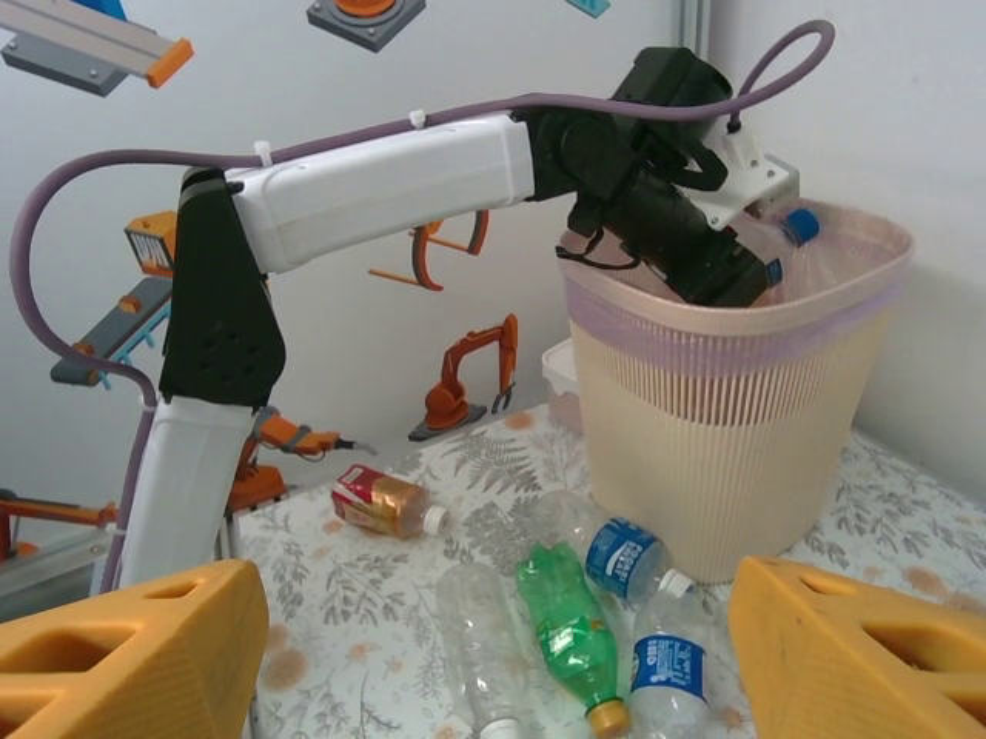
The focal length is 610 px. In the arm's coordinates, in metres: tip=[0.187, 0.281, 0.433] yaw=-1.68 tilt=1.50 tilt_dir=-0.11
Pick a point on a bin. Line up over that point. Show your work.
Bin: pixel (740, 416)
Going straight down, the gripper lands: below the picture
Error right in the picture ≈ 0.162 m
Error up in the picture ≈ 0.299 m
Picture right, in the arm's axes = (cos(yaw), sin(yaw)) = (cos(-1.68), sin(-1.68)) = (-0.109, -0.994)
Picture up, in the arm's axes = (-sin(yaw), cos(yaw)) = (0.994, -0.109)
Move = error right × picture right + error up × picture up = 0.162 × (-0.109, -0.994) + 0.299 × (0.994, -0.109) = (0.280, -0.194) m
New position = tip + move = (0.187, 0.281) + (0.280, -0.194) = (0.467, 0.087) m
Distance to move = √(0.280² + (-0.194)²) = 0.341 m
Lined up already (within 0.02 m)? 0.341 ≥ 0.02, so no
